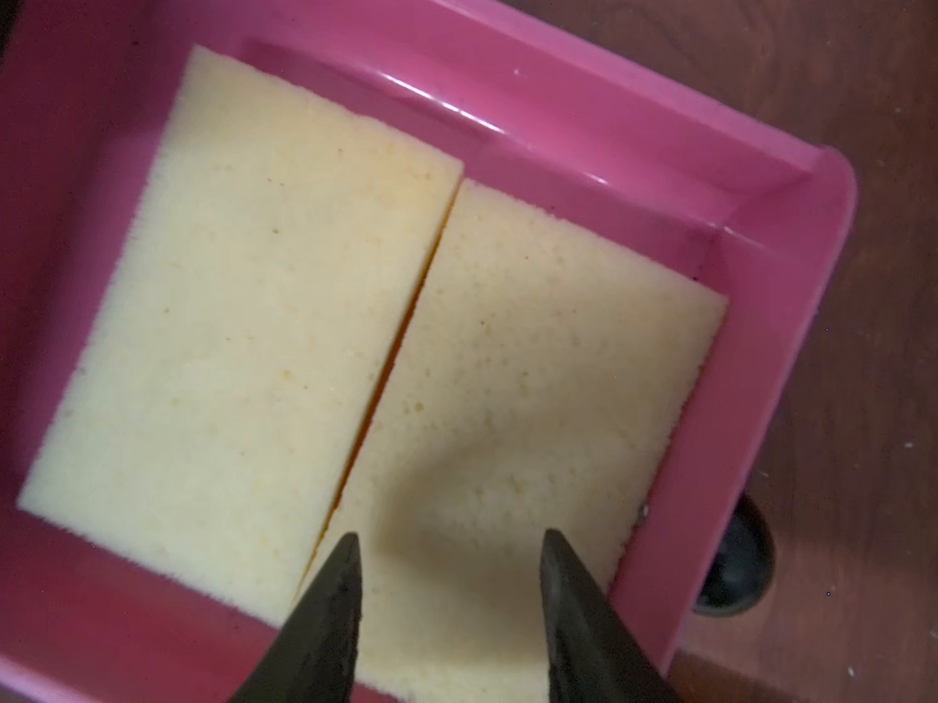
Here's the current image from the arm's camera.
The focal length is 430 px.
How far do the arm's fingertips sit from the sponge at (557,341)? Answer in a sentence. I'd put it at 5.1 centimetres.
